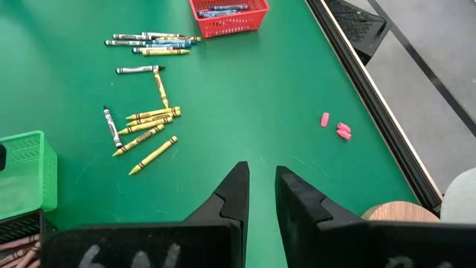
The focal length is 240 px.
How far does the yellow crayon at (172, 141) sit to either side of the jaws, in centimetres? Answer in a sentence.
The arm's lateral step to align the jaws with the yellow crayon at (172, 141) is 12.6 cm to the left.
Along the viewing direction, how far away is the yellow crayon at (172, 141), in centimetres? Answer in a sentence.
In camera coordinates, the yellow crayon at (172, 141) has a depth of 40.1 cm.
